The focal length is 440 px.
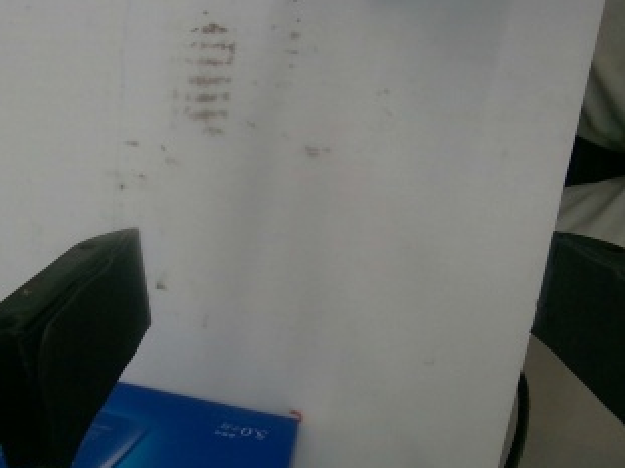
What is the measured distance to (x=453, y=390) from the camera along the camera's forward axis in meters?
0.30

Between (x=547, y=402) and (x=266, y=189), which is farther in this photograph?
(x=547, y=402)

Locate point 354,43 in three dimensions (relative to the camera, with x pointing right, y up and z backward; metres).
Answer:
(0.027, 0.122, -0.280)

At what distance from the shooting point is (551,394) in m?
0.87

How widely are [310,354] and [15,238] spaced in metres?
0.24

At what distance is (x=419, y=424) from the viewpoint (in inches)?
12.19

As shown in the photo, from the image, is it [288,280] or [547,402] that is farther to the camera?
[547,402]

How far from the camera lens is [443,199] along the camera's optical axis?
288 mm

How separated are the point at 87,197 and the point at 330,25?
0.21 metres

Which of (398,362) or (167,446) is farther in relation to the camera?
(398,362)

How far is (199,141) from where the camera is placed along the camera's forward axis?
0.972ft

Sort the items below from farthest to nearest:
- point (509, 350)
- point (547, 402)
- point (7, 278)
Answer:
point (547, 402), point (7, 278), point (509, 350)

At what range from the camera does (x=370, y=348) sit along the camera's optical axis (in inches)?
12.01

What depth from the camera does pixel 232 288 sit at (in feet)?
1.01

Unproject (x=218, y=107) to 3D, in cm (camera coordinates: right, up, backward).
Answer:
(-6.4, 8.5, -29.2)

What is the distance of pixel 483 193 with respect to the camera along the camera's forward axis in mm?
286

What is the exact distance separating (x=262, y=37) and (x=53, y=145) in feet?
0.55

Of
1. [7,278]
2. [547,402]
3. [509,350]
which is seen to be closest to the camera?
[509,350]

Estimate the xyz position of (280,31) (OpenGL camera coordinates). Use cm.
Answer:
(-2.1, 13.2, -28.3)

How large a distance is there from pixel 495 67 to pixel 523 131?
44mm

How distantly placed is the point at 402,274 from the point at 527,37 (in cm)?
16.7

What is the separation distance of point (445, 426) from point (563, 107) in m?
0.23

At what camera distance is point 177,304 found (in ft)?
1.03
